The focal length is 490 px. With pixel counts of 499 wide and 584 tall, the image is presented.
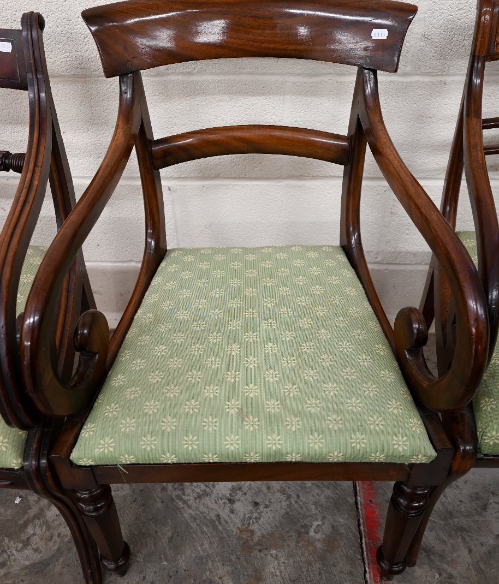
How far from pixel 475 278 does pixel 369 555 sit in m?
0.65

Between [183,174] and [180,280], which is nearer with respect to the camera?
[180,280]

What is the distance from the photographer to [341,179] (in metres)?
1.08

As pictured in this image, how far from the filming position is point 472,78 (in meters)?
0.78

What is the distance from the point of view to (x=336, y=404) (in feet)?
2.01

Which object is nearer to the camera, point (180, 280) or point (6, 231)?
point (6, 231)

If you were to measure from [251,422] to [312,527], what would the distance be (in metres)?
0.50

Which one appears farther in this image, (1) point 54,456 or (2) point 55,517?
(2) point 55,517

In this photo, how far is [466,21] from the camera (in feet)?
2.87

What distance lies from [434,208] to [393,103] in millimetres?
478

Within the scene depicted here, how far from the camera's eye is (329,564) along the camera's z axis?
913mm

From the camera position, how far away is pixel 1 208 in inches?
45.1

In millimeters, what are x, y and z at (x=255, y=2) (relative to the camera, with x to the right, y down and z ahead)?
(9, -431, 730)

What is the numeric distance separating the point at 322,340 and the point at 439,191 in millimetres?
586

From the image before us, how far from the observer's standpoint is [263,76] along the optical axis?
946 millimetres

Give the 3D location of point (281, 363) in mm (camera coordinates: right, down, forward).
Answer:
(44, 97, 666)

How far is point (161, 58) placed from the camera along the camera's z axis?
750 mm

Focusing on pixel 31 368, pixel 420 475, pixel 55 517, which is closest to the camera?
pixel 31 368

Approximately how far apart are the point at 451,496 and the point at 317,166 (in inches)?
29.7

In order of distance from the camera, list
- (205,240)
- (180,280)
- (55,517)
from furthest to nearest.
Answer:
(205,240), (55,517), (180,280)

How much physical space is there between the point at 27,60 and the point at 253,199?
0.52 meters

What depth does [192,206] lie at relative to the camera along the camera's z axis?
112 centimetres

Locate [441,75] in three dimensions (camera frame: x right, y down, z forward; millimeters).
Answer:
(368, -415, 938)
